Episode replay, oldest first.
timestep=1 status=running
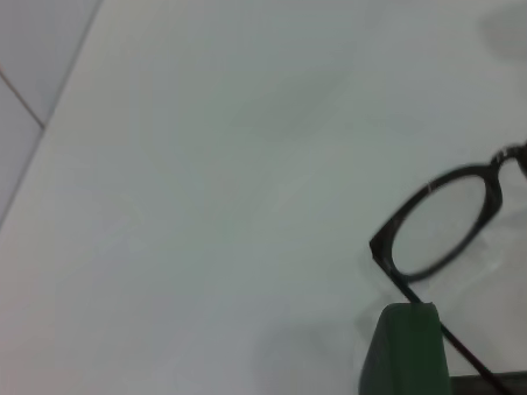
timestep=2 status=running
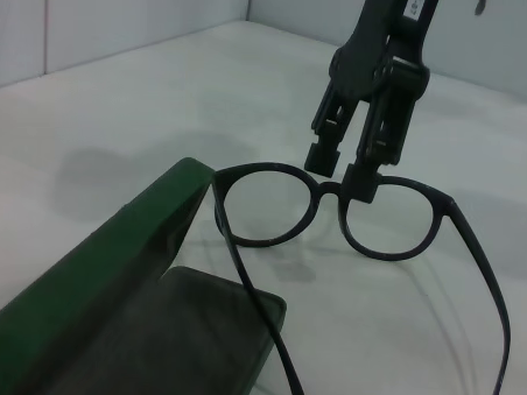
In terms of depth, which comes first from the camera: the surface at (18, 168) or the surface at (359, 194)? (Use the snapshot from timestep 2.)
surface at (359, 194)
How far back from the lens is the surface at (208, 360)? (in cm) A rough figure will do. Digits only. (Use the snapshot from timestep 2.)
32
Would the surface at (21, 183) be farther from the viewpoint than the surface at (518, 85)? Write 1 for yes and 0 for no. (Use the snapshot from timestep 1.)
1
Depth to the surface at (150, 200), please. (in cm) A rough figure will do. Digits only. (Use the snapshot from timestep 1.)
43
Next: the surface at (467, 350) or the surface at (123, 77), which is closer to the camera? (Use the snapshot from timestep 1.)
surface at (467, 350)
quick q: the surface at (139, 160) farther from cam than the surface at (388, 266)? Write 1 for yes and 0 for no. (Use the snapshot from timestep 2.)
1
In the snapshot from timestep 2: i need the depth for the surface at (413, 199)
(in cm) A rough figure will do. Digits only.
53
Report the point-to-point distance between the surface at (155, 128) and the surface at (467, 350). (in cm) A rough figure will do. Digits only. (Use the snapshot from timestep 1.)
26
